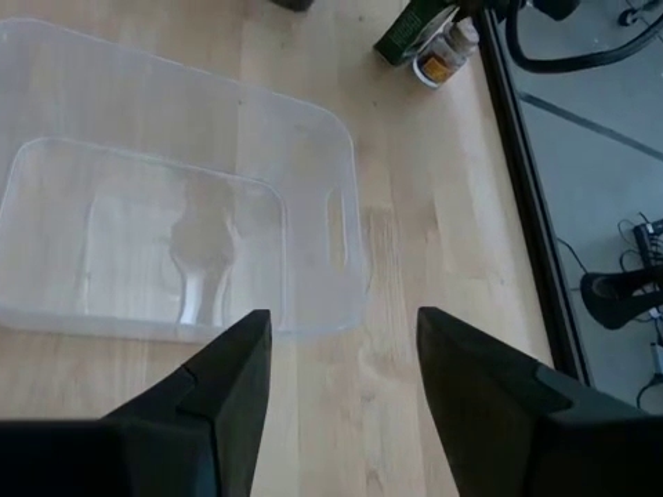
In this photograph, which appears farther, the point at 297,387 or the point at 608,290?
the point at 608,290

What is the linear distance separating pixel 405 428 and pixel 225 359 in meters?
0.271

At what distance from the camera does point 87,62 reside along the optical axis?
0.792 ft

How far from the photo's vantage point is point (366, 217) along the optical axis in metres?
0.372

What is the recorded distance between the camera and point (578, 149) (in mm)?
2405

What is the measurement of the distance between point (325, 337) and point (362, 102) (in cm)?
22.9

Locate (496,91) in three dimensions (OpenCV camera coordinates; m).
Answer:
(0.190, -0.182, 0.537)

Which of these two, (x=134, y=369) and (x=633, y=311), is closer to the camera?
(x=134, y=369)

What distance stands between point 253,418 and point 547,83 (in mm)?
2855

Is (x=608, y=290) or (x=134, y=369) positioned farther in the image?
(x=608, y=290)

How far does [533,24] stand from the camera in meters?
2.719

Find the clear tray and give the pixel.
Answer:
(129, 193)

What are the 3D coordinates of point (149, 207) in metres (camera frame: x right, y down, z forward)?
(-0.117, -0.026, 0.282)

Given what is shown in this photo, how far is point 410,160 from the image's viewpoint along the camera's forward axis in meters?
0.426

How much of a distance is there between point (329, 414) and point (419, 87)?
0.343 m

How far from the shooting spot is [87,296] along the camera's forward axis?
244mm

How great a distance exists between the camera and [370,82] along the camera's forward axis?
440 mm

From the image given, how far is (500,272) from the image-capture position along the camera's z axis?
0.427 meters
